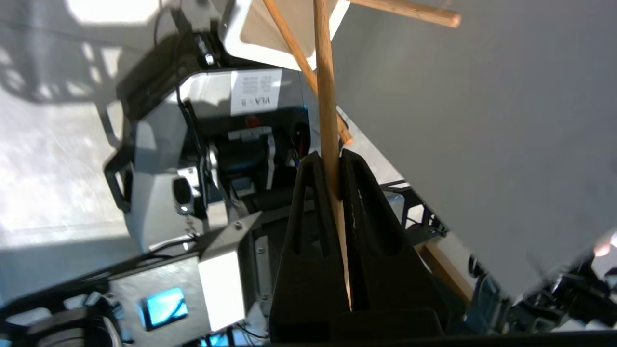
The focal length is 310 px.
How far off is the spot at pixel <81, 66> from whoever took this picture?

The distance from the camera to the spot at pixel <81, 66> is 0.681 m.

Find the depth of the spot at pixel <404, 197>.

Seen from the camera, the spot at pixel <404, 197> lies at a depth of 0.569 m.

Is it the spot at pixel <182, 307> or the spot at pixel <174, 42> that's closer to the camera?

Of the spot at pixel <182, 307> and the spot at pixel <174, 42>, the shallower in depth is the spot at pixel <182, 307>.

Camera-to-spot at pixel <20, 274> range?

The range from the camera to the spot at pixel <20, 274> is 1.001 m.

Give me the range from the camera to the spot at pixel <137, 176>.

Measured from the camera, the spot at pixel <137, 176> is 0.658 m away.

